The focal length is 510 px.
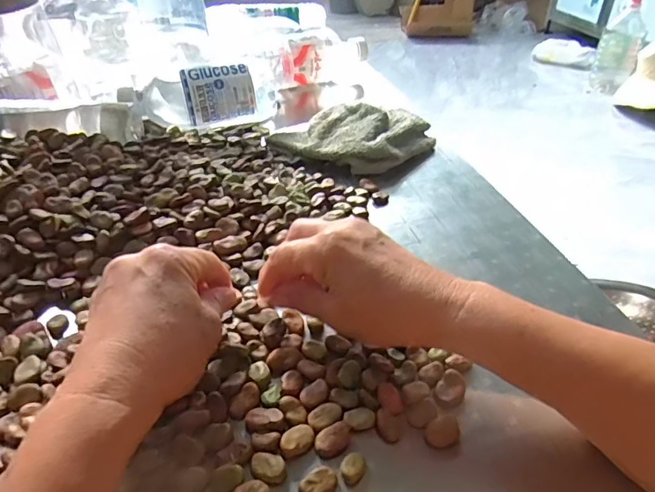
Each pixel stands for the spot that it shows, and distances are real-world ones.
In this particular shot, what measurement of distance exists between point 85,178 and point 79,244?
8.1cm

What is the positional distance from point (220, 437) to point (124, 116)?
370mm

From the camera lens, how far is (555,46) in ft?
8.12

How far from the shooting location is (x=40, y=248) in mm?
385

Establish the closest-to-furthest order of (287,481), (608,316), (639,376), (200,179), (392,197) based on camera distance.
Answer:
(639,376)
(287,481)
(608,316)
(200,179)
(392,197)

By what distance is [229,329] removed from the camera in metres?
0.34

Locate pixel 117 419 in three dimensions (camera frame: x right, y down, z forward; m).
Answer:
(-0.087, 0.072, 0.209)

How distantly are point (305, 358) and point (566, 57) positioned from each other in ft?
8.57

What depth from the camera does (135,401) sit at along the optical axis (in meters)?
0.22

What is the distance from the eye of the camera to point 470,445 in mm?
291

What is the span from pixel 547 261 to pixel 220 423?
28.3 centimetres

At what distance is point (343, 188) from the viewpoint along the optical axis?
47.9 centimetres

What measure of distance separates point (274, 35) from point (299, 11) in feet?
0.33

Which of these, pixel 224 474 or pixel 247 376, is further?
pixel 247 376

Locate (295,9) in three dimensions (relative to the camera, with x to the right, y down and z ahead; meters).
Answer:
(-0.049, -0.358, 0.766)

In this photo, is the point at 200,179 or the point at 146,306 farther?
the point at 200,179

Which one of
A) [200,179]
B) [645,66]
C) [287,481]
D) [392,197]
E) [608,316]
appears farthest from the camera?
[645,66]

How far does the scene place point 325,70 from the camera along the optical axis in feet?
2.28

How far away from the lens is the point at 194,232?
412mm

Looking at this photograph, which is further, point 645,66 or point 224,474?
point 645,66

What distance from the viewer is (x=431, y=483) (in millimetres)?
274

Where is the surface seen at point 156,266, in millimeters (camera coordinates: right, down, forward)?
(-87, 10, 258)

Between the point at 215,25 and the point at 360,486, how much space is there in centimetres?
64.4
